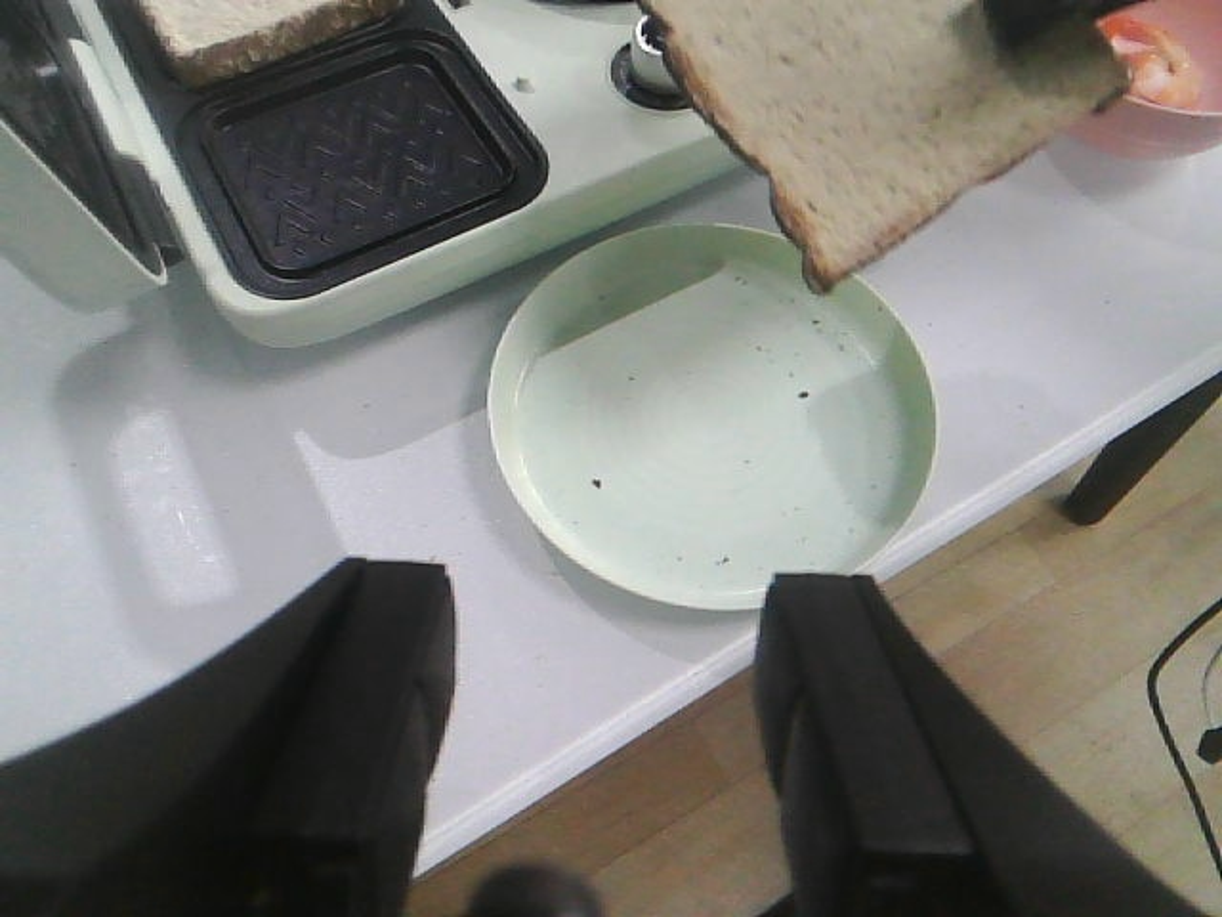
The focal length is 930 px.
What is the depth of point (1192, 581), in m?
1.21
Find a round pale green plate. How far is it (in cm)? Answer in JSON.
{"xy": [715, 428], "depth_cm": 39.8}
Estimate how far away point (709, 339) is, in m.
0.42
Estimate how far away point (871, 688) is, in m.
0.09
